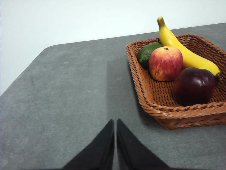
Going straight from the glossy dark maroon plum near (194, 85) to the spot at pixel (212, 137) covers 8 centimetres.
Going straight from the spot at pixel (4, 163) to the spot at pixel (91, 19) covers 58 centimetres.
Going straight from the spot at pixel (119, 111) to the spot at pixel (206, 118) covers 14 centimetres.
